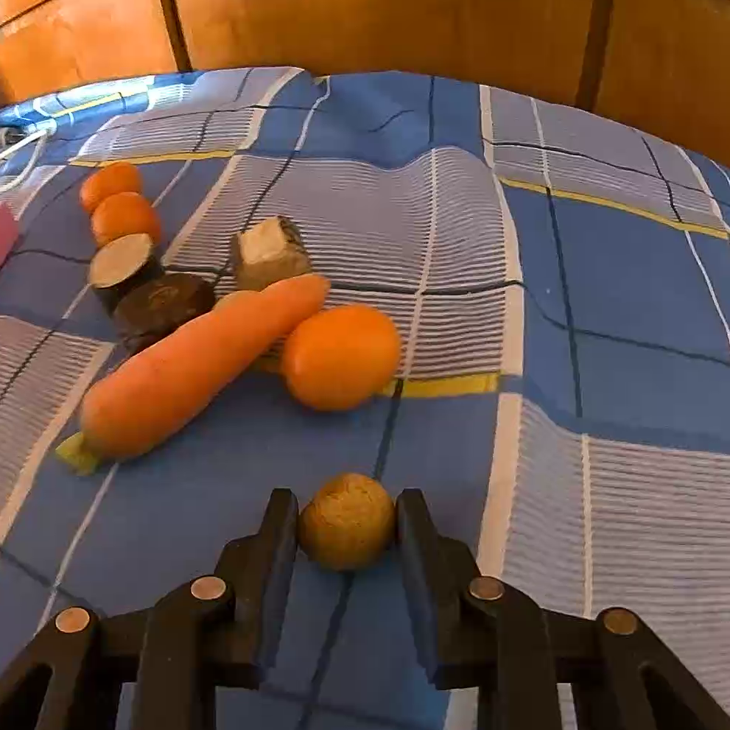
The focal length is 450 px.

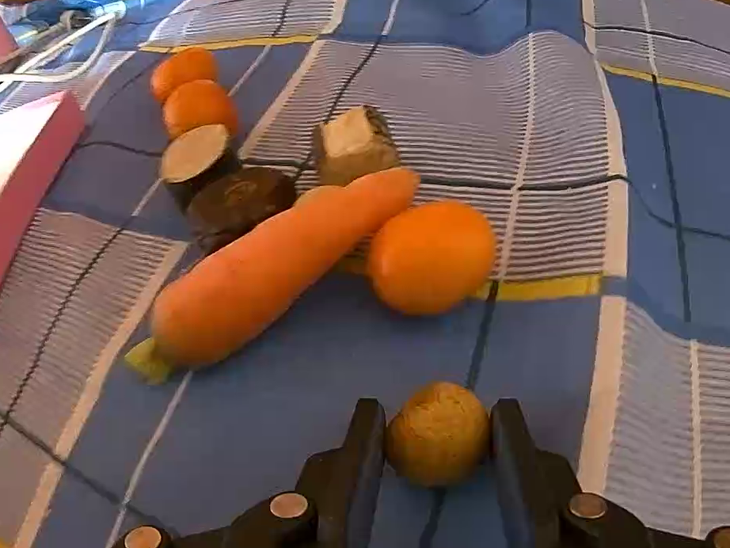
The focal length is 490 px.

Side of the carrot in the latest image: left.
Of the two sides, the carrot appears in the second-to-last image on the left.
